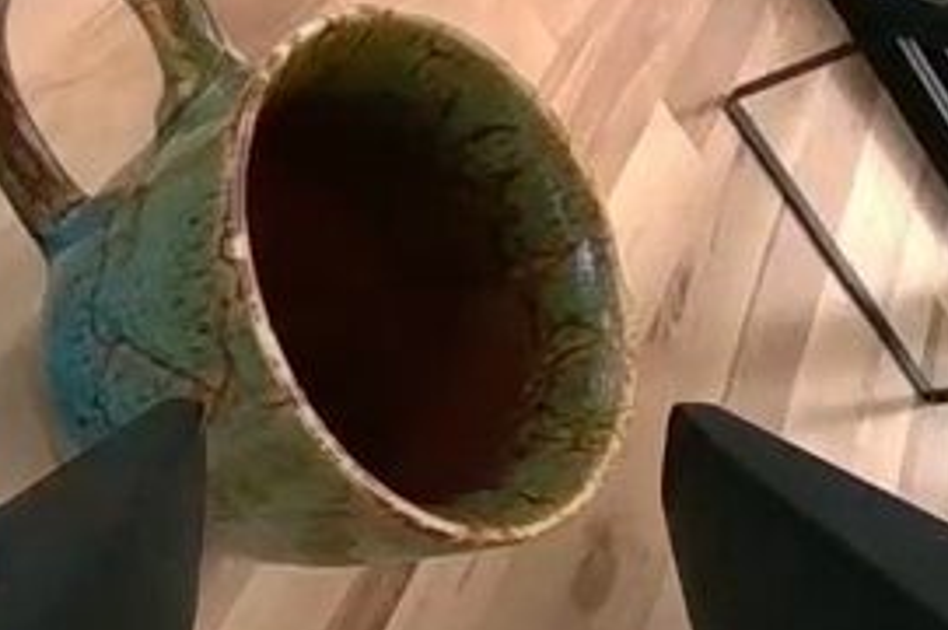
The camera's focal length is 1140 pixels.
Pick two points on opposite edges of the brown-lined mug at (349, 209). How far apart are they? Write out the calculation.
Actual size ~ 11.4 cm
Endpoints: (47, 302), (569, 143)
Apparent size = sqrt((569 - 47)**2 + (302 - 143)**2) = 546 px
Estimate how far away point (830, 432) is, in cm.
51.8
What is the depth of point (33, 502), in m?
0.08
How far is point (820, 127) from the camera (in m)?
0.59
